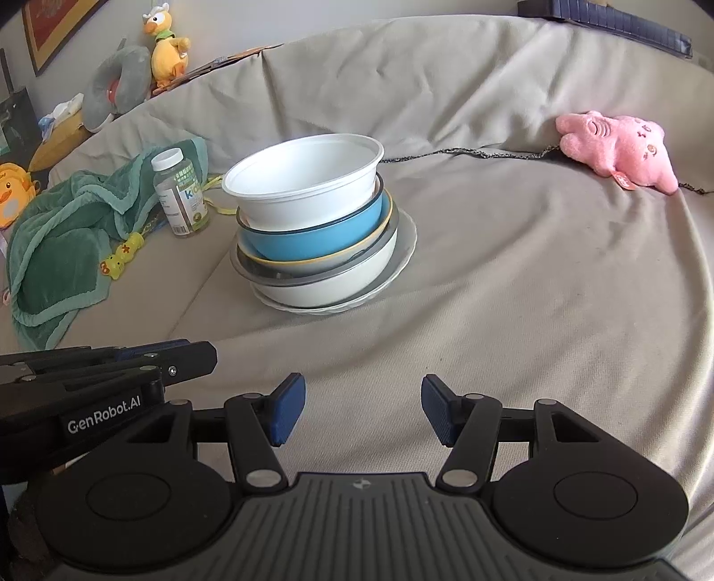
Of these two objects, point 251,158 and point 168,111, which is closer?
point 251,158

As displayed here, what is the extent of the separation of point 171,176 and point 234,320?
31.3 centimetres

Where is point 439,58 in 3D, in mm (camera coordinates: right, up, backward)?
(137, 437, -471)

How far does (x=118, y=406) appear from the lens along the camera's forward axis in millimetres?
87

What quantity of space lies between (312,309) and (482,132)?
0.47 meters

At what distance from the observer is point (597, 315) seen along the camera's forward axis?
0.867ft

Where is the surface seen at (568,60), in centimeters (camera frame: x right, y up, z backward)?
(37.6, 44.1, -40.0)

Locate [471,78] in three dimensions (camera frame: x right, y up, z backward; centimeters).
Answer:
(19.6, 40.1, -47.9)

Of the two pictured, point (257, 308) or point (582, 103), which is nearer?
point (257, 308)

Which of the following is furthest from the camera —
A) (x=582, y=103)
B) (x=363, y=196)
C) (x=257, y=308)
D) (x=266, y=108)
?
(x=266, y=108)

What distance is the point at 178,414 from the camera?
7.6 cm

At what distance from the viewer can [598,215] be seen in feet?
1.19

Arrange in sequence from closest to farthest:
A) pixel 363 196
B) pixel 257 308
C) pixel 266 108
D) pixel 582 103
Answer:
pixel 363 196, pixel 257 308, pixel 582 103, pixel 266 108

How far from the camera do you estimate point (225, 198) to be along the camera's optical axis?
25.81 inches

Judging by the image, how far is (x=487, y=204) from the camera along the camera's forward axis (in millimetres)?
417

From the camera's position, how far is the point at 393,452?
230 mm

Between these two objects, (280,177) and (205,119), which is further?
(205,119)

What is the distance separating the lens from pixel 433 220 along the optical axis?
0.41m

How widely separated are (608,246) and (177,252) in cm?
66.2

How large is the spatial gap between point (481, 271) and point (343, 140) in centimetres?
19.7

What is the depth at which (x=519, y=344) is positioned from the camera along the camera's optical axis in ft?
0.88

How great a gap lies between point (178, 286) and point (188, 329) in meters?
0.12

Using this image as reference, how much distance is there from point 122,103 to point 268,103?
55.3cm
